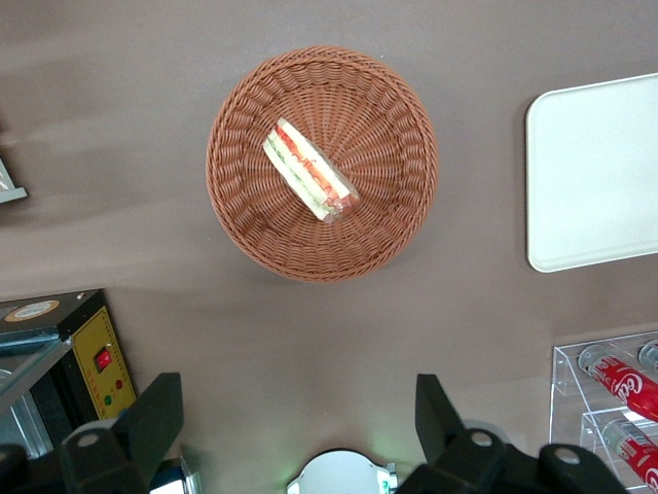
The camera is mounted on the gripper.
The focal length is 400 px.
Estimate the distance from the camera to the desk @ (123,237). Report lengths in mm. Spell it out.
Answer:
Five hundred sixty-eight millimetres.
Tell me which of the bottle rack @ (618,386) and the sandwich @ (308,170) is more distant from the lens.
Answer:
The bottle rack.
Determine whether the tray @ (596,196) is positioned at a distance of less than 1000 millimetres from the camera. Write 1 for yes and 0 for no.
Answer:
1
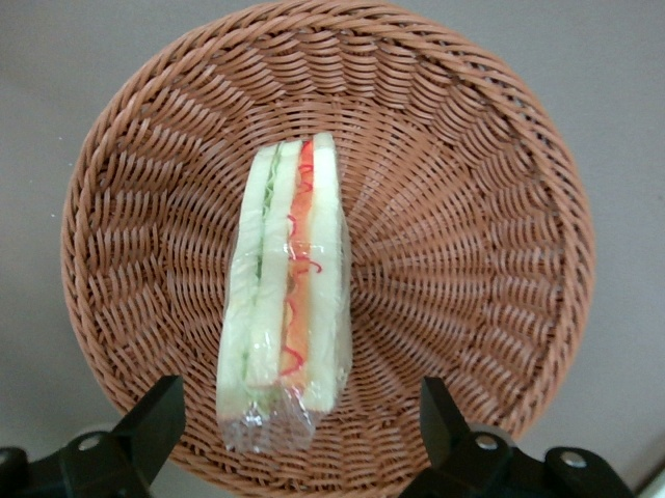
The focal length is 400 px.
Estimate the distance from the camera to the spot at pixel (552,263). Report lengths in mm. Spell it out.
Answer:
Two hundred twenty millimetres.
Tell me which of the spot at pixel (282,314) and the round reddish-brown wicker basket @ (468,249) is more distant from the lens.
Answer:
The round reddish-brown wicker basket @ (468,249).
Determine whether the spot at pixel (84,471) is positioned at a distance of less than 40 millimetres from the camera. Write 1 for yes and 0 for no.
Answer:
0
